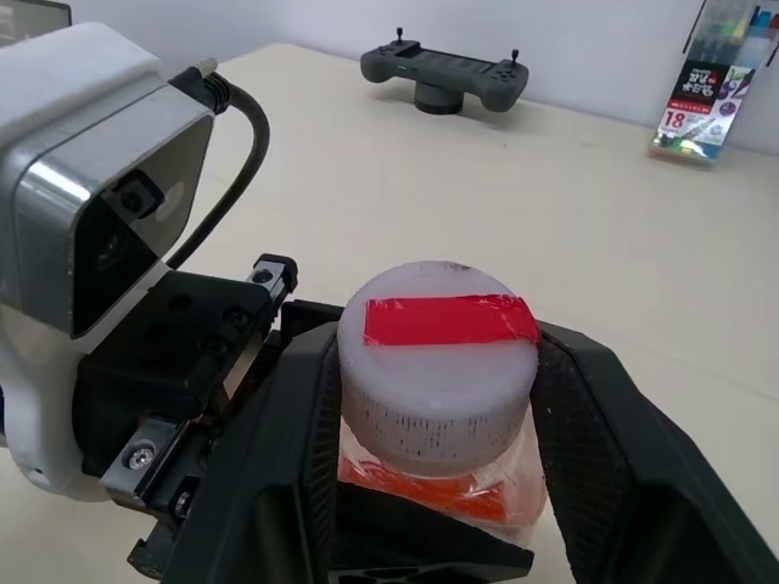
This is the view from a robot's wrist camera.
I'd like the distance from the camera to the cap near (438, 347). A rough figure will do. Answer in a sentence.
The estimated depth of the cap near (438, 347) from the camera is 0.09 metres.
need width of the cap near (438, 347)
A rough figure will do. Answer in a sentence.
The cap near (438, 347) is approximately 0.03 metres in width.
